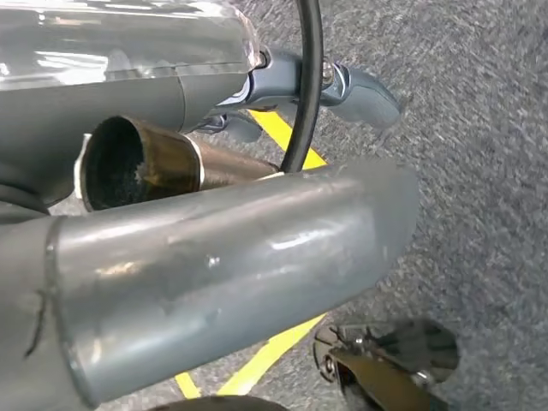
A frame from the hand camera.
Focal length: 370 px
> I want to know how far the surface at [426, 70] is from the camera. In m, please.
Approximately 0.639m
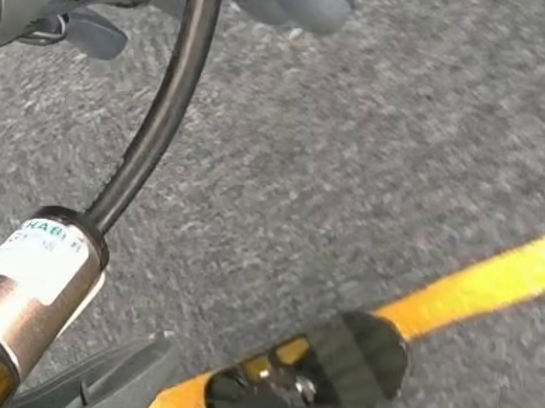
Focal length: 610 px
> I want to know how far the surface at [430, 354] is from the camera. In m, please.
Approximately 0.693m
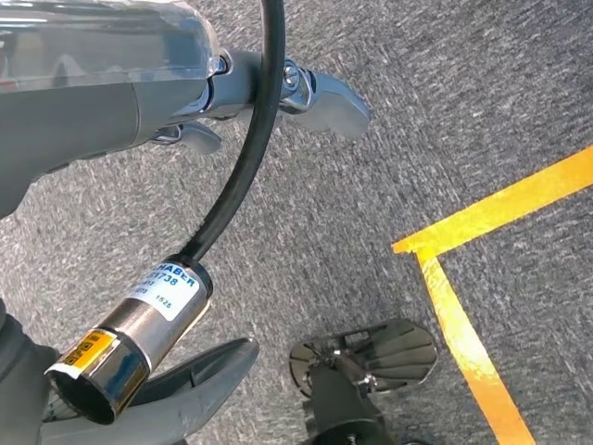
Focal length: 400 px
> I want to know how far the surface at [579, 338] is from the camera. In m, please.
Approximately 0.610m
